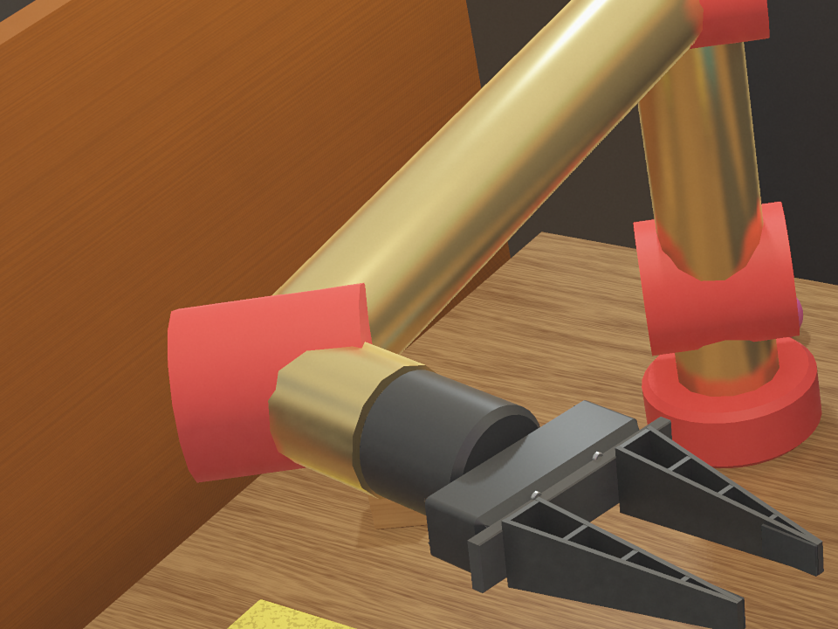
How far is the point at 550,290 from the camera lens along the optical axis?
5.438ft

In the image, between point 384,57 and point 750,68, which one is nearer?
point 384,57

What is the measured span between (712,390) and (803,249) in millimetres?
447

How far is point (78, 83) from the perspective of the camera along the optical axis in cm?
141.5

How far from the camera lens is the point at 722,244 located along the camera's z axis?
55.09 inches

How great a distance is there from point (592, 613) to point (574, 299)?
31.7 centimetres

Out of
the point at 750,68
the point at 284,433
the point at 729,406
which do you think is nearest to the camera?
the point at 284,433

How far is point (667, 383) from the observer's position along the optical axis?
1477 millimetres

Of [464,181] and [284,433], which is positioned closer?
[284,433]

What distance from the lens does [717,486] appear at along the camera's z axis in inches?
39.64

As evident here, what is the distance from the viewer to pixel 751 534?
98.7 cm

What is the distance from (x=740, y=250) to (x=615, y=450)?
404mm

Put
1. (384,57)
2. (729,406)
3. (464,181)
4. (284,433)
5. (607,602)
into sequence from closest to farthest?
(607,602) < (284,433) < (464,181) < (729,406) < (384,57)

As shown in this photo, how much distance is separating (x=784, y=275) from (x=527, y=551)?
466mm

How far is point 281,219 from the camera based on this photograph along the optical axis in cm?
157.0

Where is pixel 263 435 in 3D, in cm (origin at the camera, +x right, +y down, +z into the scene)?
(-6.2, 4.8, 109.3)

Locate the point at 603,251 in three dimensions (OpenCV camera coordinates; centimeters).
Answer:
(11.3, -3.9, 168.9)

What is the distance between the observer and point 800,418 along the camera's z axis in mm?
1456

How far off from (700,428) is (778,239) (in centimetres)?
10.9

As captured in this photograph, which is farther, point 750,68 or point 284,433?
point 750,68

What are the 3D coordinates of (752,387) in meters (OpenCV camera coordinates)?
(0.176, 0.038, 1.455)

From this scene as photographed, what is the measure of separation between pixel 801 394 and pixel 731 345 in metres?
0.048

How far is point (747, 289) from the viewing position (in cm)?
141.6
